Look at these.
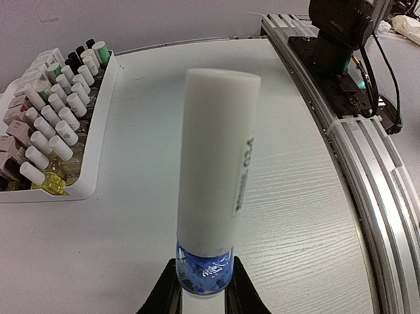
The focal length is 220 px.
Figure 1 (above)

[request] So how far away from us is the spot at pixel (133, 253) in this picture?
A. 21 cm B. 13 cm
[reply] A
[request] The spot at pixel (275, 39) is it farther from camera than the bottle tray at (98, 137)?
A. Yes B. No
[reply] A
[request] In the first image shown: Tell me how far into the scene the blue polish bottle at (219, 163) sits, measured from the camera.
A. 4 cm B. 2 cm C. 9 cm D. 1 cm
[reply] A
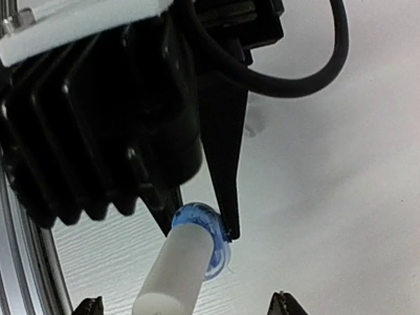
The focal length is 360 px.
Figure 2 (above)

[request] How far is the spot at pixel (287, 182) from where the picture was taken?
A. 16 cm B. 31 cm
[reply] B
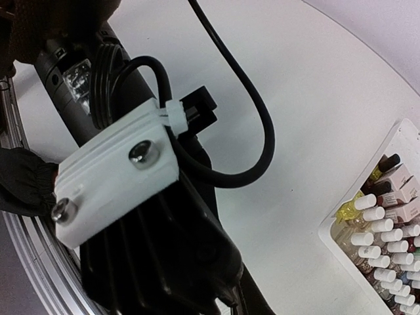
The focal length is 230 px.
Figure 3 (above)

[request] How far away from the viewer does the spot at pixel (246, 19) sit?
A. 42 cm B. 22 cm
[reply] A
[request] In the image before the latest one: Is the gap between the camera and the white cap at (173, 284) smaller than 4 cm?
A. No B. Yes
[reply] A
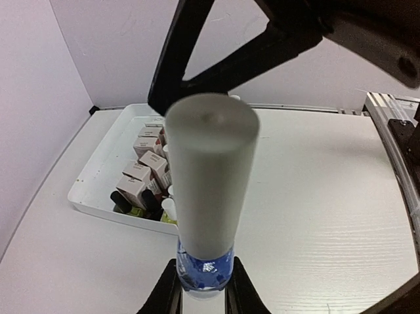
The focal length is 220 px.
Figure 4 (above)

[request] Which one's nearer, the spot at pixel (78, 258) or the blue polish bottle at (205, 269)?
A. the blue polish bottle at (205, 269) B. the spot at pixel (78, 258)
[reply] A
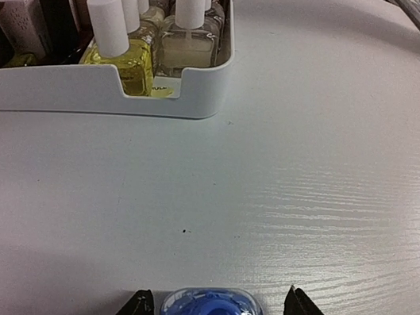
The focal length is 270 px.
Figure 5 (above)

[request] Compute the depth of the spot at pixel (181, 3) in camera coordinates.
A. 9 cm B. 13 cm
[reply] B
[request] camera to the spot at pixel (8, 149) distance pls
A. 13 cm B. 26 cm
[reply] A
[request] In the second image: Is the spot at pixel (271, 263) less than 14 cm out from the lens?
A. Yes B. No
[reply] B
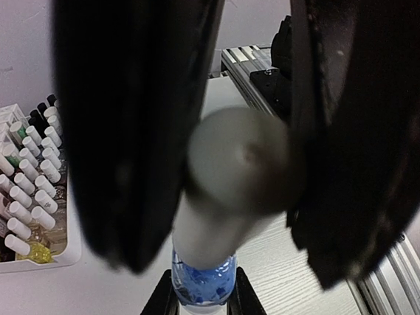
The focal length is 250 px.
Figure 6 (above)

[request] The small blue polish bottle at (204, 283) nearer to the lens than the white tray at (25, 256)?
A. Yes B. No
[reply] A
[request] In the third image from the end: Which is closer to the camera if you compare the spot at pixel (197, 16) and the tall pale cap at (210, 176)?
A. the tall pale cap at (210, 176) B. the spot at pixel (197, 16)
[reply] A
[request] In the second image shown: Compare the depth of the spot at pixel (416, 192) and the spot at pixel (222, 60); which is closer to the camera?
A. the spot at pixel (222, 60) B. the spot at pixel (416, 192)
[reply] A
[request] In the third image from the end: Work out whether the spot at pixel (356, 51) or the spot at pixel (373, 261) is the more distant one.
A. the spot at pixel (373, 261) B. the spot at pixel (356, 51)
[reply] A
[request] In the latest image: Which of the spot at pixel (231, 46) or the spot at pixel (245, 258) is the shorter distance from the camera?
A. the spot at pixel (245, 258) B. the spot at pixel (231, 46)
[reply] A
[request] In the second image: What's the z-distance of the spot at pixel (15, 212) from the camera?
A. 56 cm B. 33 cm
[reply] B
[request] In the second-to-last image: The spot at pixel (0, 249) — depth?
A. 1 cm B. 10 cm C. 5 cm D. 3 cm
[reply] B
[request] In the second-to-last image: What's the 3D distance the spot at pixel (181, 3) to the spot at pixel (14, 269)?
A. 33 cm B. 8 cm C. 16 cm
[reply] C
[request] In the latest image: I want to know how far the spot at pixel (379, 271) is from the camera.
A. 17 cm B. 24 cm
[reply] B
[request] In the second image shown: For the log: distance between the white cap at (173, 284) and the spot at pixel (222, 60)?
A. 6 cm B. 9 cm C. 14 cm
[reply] A
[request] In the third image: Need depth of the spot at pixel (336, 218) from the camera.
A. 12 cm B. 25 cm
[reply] B
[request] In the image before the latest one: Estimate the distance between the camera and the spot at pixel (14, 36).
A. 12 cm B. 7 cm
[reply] A
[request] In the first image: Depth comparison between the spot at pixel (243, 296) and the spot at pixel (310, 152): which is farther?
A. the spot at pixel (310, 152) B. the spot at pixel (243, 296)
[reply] A
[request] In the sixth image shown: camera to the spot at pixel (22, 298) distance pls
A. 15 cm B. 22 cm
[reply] B
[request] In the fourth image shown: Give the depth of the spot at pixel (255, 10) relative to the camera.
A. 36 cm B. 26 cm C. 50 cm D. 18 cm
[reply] A
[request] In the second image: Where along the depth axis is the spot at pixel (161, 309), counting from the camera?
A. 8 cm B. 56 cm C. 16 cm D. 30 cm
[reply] A
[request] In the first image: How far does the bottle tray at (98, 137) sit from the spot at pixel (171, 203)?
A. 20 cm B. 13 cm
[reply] B
